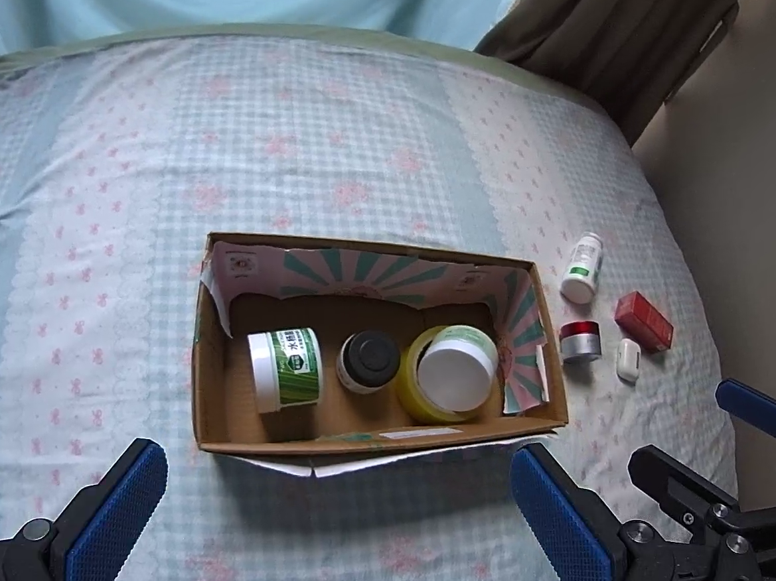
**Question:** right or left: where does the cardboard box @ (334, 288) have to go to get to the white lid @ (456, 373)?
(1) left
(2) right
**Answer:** (2) right

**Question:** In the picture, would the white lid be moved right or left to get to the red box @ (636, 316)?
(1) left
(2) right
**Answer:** (2) right

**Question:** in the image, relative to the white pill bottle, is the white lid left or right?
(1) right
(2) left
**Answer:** (2) left

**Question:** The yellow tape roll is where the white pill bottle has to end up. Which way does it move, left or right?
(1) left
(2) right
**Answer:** (1) left

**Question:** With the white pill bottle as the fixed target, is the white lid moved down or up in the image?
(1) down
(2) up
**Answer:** (2) up

